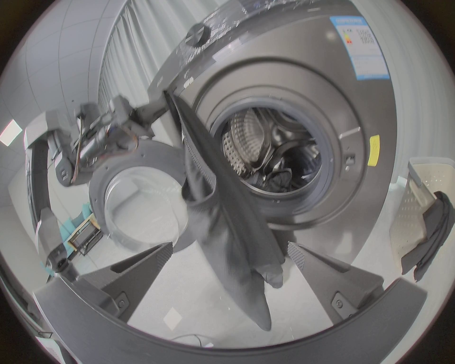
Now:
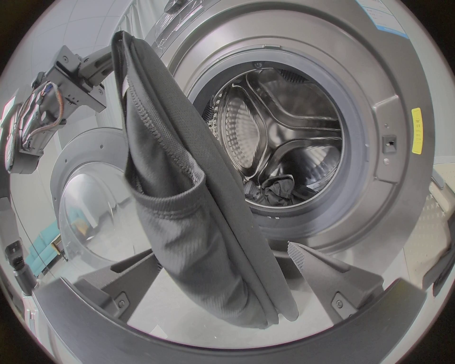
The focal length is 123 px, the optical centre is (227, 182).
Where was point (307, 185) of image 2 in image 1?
[303, 175]
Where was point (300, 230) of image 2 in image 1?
[292, 210]
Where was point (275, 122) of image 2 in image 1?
[277, 125]
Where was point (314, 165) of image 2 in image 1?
[311, 159]
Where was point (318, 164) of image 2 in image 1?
[314, 158]
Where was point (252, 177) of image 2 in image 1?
[258, 168]
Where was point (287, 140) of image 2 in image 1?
[288, 140]
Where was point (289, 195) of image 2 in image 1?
[288, 184]
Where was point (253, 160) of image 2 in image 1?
[259, 153]
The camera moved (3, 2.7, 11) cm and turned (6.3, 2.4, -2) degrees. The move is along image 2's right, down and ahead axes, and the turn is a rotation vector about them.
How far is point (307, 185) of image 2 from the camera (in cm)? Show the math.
Same point in image 1: (303, 175)
Lens distortion: too large to triangulate
Depth by eye ≈ 44.7 cm
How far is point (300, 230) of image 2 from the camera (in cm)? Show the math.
Same point in image 1: (292, 210)
Lens distortion: too large to triangulate
Depth by eye ≈ 19.3 cm
